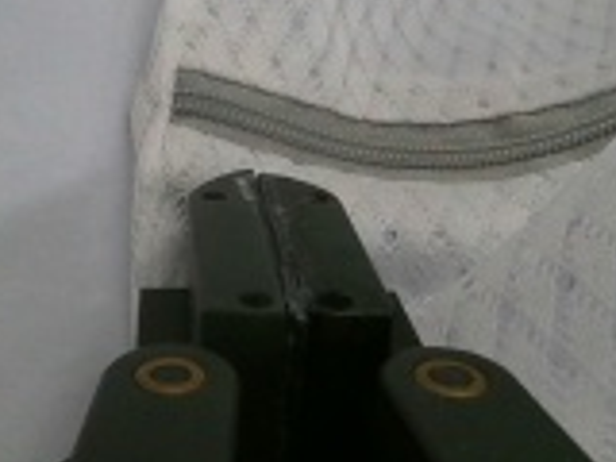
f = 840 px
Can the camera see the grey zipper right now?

yes

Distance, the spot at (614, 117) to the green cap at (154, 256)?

I don't see a green cap.

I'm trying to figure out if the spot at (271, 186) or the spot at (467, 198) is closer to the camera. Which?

It looks like the spot at (271, 186) is nearer.

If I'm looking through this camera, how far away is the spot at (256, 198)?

Around 10.1 cm.

